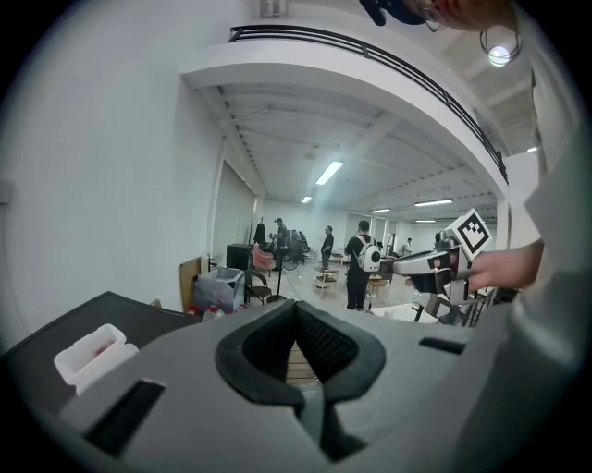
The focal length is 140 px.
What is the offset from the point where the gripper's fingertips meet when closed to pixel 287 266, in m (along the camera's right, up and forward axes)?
(-0.285, -1.227, 4.887)

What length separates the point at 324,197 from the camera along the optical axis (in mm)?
4755

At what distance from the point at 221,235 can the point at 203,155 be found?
167.1 centimetres

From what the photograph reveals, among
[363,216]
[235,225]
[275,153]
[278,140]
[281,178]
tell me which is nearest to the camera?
[278,140]

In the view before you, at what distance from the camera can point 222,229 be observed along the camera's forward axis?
2.666m

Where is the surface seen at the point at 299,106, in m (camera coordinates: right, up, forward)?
(0.055, 1.517, 1.338)

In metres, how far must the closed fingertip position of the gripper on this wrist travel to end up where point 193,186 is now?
1.748

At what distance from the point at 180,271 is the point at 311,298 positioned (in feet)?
8.452

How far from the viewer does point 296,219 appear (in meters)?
4.988

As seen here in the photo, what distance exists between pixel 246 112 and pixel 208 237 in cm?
181.0

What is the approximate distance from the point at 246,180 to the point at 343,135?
274.4cm

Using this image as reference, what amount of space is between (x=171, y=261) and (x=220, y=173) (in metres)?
1.421

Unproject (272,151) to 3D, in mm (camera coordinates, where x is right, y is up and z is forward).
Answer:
(-446, 1620, 2528)

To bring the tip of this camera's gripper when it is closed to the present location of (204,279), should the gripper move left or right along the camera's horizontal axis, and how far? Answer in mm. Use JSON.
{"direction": "left", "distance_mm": 1072}

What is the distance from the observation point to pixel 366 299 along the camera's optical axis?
9.607 ft

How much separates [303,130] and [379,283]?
3707 millimetres

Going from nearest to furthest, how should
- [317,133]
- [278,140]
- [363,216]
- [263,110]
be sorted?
[263,110] < [317,133] < [278,140] < [363,216]

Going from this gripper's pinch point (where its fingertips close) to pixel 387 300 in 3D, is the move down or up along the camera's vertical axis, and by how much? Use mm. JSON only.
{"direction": "down", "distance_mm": 1670}

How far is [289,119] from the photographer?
5.226 feet

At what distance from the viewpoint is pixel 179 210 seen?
1143 millimetres

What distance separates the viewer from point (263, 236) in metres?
4.839

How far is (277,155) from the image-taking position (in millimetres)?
2688

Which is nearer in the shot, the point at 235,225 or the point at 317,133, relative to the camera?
the point at 317,133

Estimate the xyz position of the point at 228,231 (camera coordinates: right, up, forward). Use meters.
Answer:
(-1.529, 0.009, 3.048)

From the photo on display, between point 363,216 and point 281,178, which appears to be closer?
point 281,178

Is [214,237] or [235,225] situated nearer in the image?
[214,237]

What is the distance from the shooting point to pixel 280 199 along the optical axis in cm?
501.5
